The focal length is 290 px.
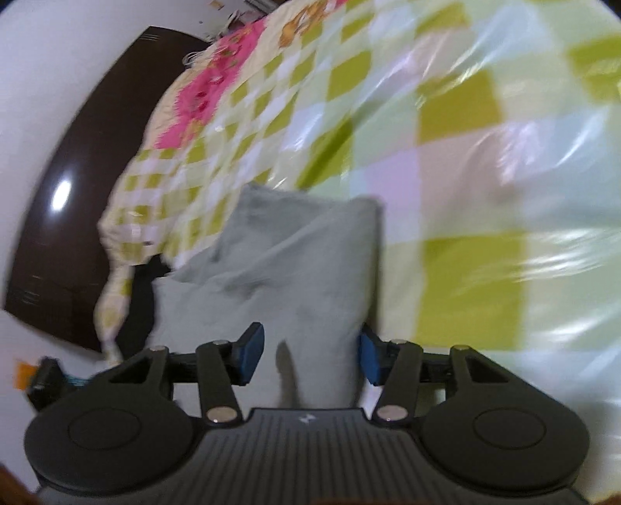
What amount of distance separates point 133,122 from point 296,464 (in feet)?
4.40

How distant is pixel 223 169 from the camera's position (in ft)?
1.48

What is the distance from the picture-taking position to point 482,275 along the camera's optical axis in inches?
4.27

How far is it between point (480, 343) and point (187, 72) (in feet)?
4.23

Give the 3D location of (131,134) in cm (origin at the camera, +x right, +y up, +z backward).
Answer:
(-73.1, 52.8, -96.4)

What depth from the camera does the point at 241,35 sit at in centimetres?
94.7

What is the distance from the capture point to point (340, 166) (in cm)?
20.3

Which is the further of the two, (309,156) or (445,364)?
(309,156)

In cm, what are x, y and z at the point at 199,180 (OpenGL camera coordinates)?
(-22.9, 17.0, -57.2)

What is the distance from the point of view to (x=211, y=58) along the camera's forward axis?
947 millimetres

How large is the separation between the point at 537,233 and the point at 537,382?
0.197ft

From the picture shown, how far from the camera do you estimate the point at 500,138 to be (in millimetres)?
115

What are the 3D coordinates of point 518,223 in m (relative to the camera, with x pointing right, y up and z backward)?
(0.092, 0.016, -0.101)

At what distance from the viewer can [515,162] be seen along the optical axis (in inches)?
4.24

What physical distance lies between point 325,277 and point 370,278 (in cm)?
2.5

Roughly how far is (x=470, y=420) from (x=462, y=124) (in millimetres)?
151

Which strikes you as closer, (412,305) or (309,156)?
(412,305)

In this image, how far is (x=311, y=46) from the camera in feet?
1.21

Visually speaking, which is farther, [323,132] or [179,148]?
[179,148]

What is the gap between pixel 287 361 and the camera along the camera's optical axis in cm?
14.6

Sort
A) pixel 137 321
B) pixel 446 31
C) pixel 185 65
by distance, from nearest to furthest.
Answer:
pixel 446 31 → pixel 137 321 → pixel 185 65

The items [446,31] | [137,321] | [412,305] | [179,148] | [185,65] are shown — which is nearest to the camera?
[412,305]

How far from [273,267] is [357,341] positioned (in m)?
0.08
